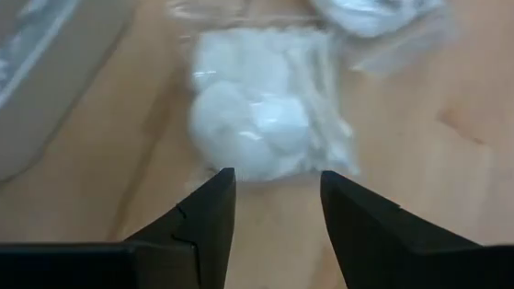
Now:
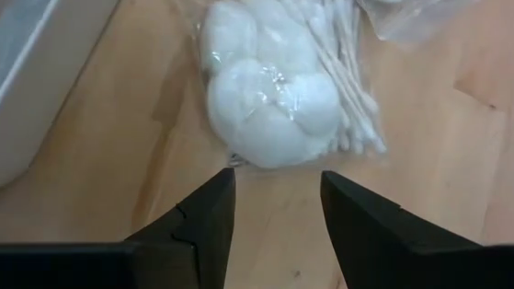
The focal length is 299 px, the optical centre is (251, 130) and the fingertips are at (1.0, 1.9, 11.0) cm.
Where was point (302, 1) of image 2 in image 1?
[284, 34]
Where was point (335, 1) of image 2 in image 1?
[314, 35]
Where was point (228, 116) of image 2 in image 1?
[207, 132]
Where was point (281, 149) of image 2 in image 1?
[255, 165]
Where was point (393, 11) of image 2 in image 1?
[368, 45]
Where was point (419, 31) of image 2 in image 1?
[395, 63]
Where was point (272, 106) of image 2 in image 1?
[248, 125]
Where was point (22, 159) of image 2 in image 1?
[21, 159]
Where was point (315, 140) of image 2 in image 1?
[287, 158]
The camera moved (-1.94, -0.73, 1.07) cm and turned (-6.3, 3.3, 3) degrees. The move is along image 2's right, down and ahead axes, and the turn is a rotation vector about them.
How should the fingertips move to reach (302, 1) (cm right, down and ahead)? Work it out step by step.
Same point in image 1: (284, 34)
Lens distortion: small
Corrected for the turn = (284, 34) rotated by (6.3, -3.3, -3) degrees = (262, -4)
Disparity in x = 262 − 302 = -40 px
Pixels from centre = 262 − 251 = 11 px
Depth = (focal length × move right − pixels from centre × move ahead) / disparity = (299 × (-1.94) − 11 × 1.07) / (-40) = (-580.06 − 11.77) / (-40) = -591.83 / (-40) = 14.8 cm
Right of the camera = (x − centre x) × depth / focal length = (302 − 251) × 14.8 / 299 = 2.5 cm
Down from the camera = (y − centre y) × depth / focal length = (1 − 130) × 14.8 / 299 = -6.4 cm
From the fingertips = (right, down, depth) − fingertips = (2.5, -6.4, 14.8) − (1.0, 1.9, 11.0) = (1.5, -8.3, 3.8) cm
Is that point where the fingertips would close? no
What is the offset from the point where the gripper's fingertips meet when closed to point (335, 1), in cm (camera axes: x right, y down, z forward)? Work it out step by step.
Same point in image 1: (314, 35)
Lens distortion: small
Corrected for the turn = (314, 35) rotated by (6.3, -3.3, -3) degrees = (292, -4)
Disparity in x = 292 − 335 = -43 px
Pixels from centre = 292 − 251 = 41 px
Depth = (focal length × move right − pixels from centre × move ahead) / disparity = (299 × (-1.94) − 41 × 1.07) / (-43) = (-580.06 − 43.87) / (-43) = -623.93 / (-43) = 14.5 cm
Right of the camera = (x − centre x) × depth / focal length = (335 − 251) × 14.5 / 299 = 4.1 cm
Down from the camera = (y − centre y) × depth / focal length = (1 − 130) × 14.5 / 299 = -6.3 cm
From the fingertips = (right, down, depth) − fingertips = (4.1, -6.3, 14.5) − (1.0, 1.9, 11.0) = (3.1, -8.2, 3.5) cm
Is that point where the fingertips would close? no
